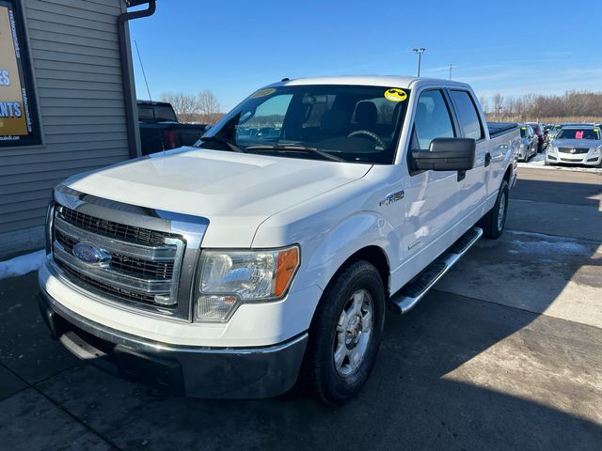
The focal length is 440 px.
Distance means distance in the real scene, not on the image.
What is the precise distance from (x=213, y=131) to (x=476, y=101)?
10.6 feet

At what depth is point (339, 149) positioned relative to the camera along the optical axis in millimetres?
3105

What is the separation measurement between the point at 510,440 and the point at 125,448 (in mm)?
2122

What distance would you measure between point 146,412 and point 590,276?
4.97 m

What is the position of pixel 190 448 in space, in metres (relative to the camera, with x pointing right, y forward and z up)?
(-0.60, 2.36, -1.21)

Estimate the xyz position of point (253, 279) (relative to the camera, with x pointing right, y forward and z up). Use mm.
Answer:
(-215, 1978, -245)

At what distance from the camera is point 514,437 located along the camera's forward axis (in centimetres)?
246

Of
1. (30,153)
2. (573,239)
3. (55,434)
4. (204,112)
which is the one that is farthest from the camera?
(204,112)

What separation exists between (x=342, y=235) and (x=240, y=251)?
2.08ft

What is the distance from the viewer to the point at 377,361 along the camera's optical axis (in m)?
3.24

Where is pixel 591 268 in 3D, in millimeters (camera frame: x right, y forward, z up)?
(3563, 5355, -525)

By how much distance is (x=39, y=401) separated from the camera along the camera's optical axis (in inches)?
108

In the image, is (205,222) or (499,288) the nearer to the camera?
(205,222)

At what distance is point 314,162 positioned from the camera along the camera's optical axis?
9.64 feet

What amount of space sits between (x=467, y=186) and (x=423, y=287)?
4.96 ft

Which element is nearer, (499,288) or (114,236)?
(114,236)

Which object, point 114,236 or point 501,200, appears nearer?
point 114,236

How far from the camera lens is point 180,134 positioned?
501 cm

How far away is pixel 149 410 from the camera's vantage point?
2.67 metres

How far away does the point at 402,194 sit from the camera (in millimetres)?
2955

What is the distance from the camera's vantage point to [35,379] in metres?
2.96

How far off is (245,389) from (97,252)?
3.38ft

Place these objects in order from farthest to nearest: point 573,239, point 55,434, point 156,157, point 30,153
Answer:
point 573,239
point 30,153
point 156,157
point 55,434
